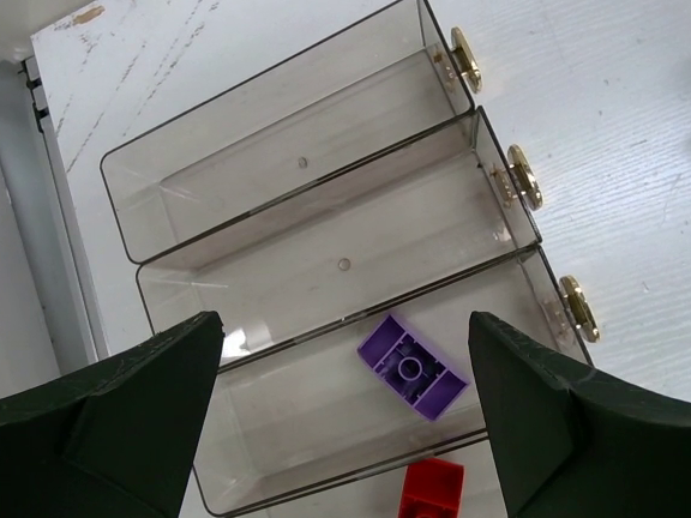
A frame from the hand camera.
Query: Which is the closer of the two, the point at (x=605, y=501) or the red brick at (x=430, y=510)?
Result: point at (x=605, y=501)
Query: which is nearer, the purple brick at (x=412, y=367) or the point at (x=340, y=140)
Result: purple brick at (x=412, y=367)
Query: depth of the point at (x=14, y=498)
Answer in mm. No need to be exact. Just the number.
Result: 63
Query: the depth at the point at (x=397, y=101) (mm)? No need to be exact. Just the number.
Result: 323
